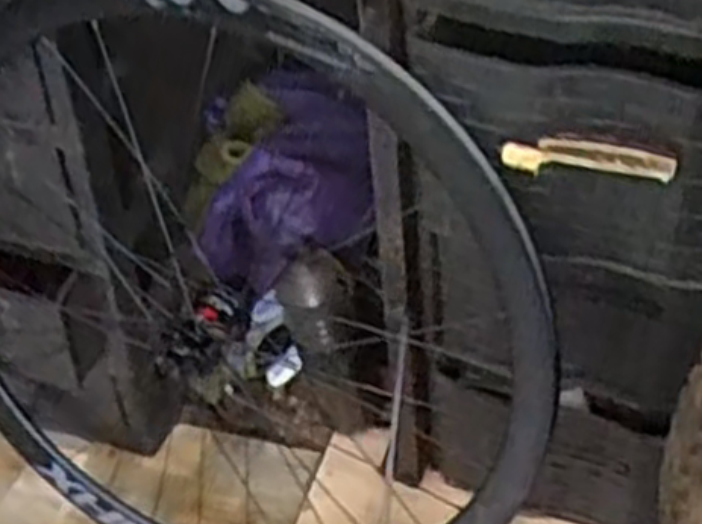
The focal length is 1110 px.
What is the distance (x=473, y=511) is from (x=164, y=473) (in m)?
0.421

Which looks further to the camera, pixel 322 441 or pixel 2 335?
pixel 322 441

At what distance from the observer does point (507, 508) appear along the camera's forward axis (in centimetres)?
95.1

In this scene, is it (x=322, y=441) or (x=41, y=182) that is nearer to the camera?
(x=41, y=182)

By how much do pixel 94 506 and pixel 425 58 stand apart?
0.627m

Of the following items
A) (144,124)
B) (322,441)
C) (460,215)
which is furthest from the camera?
(322,441)

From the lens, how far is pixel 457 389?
1.061 m

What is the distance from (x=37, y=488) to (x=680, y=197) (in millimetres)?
812

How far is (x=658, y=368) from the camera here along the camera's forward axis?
3.216 ft

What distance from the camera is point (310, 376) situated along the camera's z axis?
4.094 ft

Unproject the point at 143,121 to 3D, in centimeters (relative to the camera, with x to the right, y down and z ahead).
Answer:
(-21.9, -14.8, 117.4)

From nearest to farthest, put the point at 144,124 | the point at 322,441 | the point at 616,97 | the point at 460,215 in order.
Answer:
the point at 616,97
the point at 460,215
the point at 144,124
the point at 322,441

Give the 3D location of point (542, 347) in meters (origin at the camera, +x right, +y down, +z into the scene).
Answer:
(0.150, 0.067, 0.865)

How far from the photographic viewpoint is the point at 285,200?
109.2 centimetres

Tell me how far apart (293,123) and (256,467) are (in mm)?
373

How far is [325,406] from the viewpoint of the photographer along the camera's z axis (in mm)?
1317

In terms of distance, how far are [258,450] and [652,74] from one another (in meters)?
0.655

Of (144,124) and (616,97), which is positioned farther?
(144,124)

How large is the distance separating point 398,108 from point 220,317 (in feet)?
0.969

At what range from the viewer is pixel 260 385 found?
1.317 m

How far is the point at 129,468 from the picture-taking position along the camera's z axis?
4.148 feet

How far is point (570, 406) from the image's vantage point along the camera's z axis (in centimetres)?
103.2

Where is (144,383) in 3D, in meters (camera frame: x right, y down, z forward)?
(-0.226, 0.134, 1.216)
